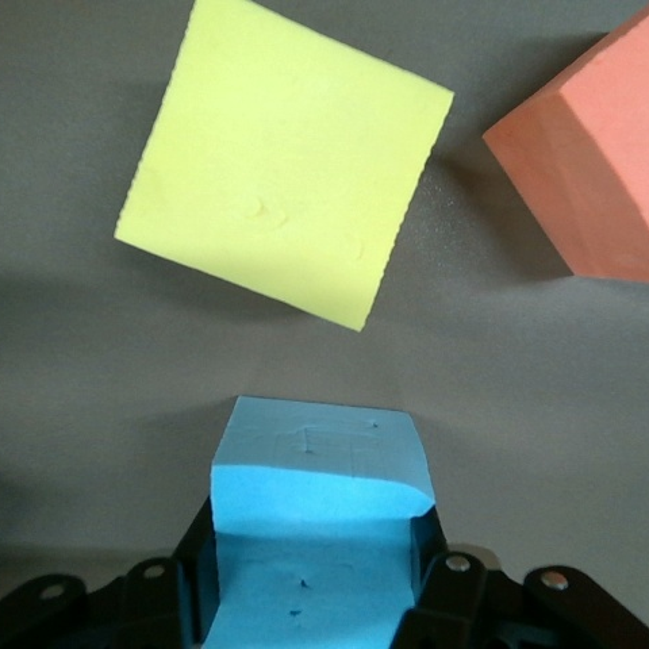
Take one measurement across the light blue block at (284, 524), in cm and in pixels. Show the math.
Actual size ≈ 4.8 cm
Edges: (215, 522), (408, 529)
Size in the image = √((408 − 215)² + (529 − 522)²) = 193 px
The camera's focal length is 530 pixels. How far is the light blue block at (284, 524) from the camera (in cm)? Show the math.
Distance = focal length × actual size / size in the image = 530 × 4.8 / 193 = 13.2 cm
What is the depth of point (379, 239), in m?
0.123
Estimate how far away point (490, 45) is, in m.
0.176
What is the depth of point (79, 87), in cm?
16.7
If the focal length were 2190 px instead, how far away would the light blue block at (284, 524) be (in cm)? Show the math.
Distance = focal length × actual size / size in the image = 2190 × 4.8 / 193 = 54.5 cm
